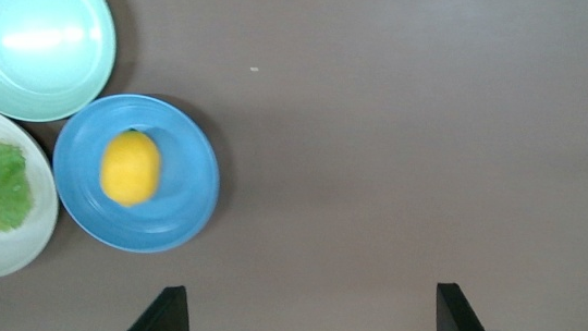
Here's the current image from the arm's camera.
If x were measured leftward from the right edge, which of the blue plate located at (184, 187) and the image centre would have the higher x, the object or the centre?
The object
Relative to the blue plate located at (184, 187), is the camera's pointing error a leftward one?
No
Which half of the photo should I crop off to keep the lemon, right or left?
Right
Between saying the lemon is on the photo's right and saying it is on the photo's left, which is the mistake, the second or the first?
The first
